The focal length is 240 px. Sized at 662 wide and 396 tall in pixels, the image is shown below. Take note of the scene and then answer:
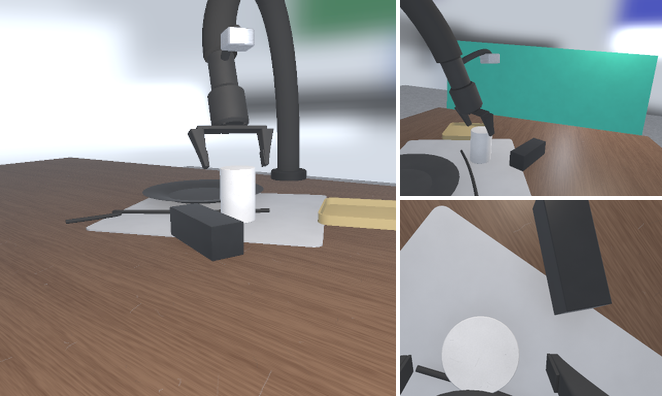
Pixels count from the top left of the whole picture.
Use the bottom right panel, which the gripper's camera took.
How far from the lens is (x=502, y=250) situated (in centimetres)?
26.2

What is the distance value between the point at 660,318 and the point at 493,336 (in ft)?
0.674

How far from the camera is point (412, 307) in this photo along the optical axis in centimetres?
23.5

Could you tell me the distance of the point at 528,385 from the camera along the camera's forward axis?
0.245 metres

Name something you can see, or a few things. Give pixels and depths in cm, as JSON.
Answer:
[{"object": "cylinder", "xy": [480, 355], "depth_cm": 16.2}, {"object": "block", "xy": [570, 249], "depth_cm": 23.1}]

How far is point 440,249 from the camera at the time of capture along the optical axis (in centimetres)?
24.9

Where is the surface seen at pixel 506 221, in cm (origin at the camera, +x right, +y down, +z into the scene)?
(-2.9, -8.5, 27.0)

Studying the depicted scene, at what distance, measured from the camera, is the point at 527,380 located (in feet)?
0.806

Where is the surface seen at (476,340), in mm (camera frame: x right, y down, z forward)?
(-38, 30, 163)

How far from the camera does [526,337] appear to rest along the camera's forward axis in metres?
0.252

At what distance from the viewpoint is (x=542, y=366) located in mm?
251

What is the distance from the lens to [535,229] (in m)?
0.275
